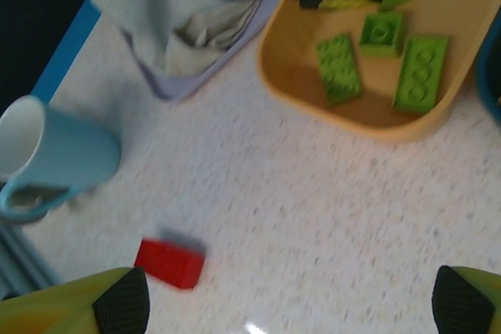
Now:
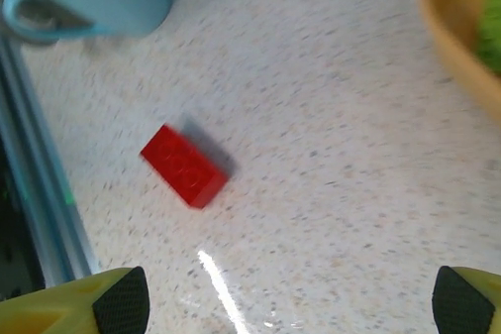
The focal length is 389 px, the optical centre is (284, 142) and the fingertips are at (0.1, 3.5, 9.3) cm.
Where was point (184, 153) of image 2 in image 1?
[166, 253]
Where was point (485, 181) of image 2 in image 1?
[375, 177]
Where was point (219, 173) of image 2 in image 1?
[196, 256]
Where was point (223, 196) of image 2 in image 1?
[205, 272]
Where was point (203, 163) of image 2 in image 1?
[182, 254]
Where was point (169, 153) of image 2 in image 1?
[154, 257]
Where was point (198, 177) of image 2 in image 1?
[180, 266]
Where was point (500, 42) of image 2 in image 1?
[338, 78]
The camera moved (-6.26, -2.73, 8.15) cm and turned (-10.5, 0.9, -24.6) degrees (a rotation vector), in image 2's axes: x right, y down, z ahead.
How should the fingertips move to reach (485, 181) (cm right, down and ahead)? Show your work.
Same point in image 1: (375, 177)
Lens distortion: small
With the camera's turn undone = (375, 177) rotated by (10.5, -0.9, 24.6) degrees = (360, 141)
Shift in x = 360 - 485 = -125 px
Pixels from centre = 360 - 284 = 76 px
Depth = (focal length × move right - pixels from centre × move ahead) / shift = (389 × (-6.26) - 76 × 8.15) / (-125) = (-2435.14 - 619.4) / (-125) = -3054.54 / (-125) = 24.4 cm
Right of the camera = (x - centre x) × depth / focal length = (485 - 284) × 24.4 / 389 = 12.6 cm
Down from the camera = (y - centre y) × depth / focal length = (181 - 142) × 24.4 / 389 = 2.4 cm
Offset = (right, down, depth) - fingertips = (12.6, 2.4, 24.4) - (0.1, 3.5, 9.3) = (12.5, -1.1, 15.1) cm
Would closing now pinch that exact spot? no
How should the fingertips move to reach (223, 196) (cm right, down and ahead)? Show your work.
Same point in image 1: (205, 272)
Lens distortion: small
With the camera's turn undone = (205, 272) rotated by (10.5, -0.9, 24.6) degrees = (171, 155)
Shift in x = 171 - 223 = -52 px
Pixels from centre = 171 - 284 = -113 px
Depth = (focal length × move right - pixels from centre × move ahead) / shift = (389 × (-6.26) - (-113) × 8.15) / (-52) = (-2435.14 - (-920.95)) / (-52) = -1514.19 / (-52) = 29.1 cm
Right of the camera = (x - centre x) × depth / focal length = (223 - 284) × 29.1 / 389 = -4.6 cm
Down from the camera = (y - centre y) × depth / focal length = (196 - 142) × 29.1 / 389 = 4.0 cm
Offset = (right, down, depth) - fingertips = (-4.6, 4.0, 29.1) - (0.1, 3.5, 9.3) = (-4.7, 0.5, 19.8) cm
Would closing now pinch that exact spot? no
